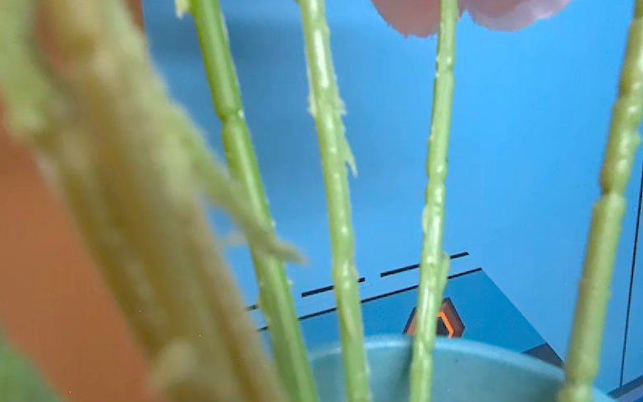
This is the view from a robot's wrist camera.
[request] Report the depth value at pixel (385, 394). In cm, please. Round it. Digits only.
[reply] 9
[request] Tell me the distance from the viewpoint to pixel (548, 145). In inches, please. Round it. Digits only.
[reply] 13
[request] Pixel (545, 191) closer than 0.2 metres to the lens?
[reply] no
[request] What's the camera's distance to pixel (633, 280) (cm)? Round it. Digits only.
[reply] 39
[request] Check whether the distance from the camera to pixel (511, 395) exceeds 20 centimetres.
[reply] no
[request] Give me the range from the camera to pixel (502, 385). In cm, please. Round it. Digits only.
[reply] 9
